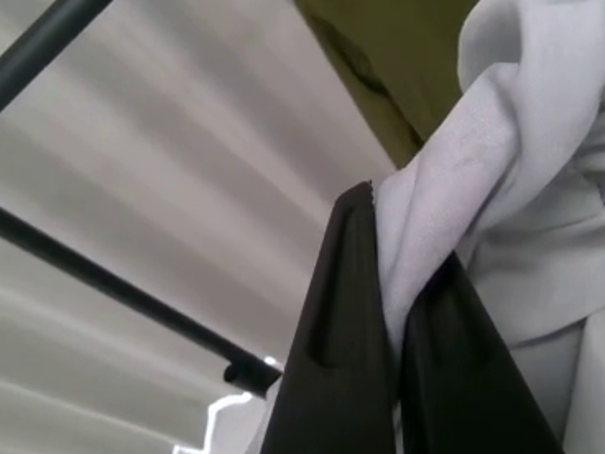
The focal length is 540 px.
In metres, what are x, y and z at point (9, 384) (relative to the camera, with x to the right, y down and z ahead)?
(-0.676, 0.364, 1.269)

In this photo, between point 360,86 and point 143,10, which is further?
point 143,10

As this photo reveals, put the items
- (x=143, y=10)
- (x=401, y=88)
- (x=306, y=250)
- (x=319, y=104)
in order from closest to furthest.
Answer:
(x=401, y=88) < (x=143, y=10) < (x=319, y=104) < (x=306, y=250)

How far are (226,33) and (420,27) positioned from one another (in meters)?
0.573

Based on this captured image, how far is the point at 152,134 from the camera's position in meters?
1.092

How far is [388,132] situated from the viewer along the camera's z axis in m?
0.691

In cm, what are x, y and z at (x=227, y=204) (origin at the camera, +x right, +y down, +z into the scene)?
(-16.9, -5.1, 124.5)

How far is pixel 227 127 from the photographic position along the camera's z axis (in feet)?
3.716

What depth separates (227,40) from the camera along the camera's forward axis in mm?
1033

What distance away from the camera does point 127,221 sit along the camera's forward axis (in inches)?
46.42

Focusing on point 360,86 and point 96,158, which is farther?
point 96,158

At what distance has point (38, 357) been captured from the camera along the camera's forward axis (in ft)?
4.173

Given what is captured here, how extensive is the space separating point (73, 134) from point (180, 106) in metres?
0.208

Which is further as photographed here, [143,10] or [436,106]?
[143,10]

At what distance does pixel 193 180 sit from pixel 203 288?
0.986 feet

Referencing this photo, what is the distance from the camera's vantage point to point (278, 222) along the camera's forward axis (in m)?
1.326

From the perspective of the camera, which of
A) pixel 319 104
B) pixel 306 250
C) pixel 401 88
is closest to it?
pixel 401 88

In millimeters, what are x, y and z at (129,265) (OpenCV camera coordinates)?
(-384, 87, 1215)

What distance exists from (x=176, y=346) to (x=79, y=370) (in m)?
0.235

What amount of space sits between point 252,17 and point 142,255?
57.6 centimetres

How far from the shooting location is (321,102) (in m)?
1.175

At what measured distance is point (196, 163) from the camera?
45.63 inches

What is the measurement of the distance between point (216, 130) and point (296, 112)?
0.590 ft
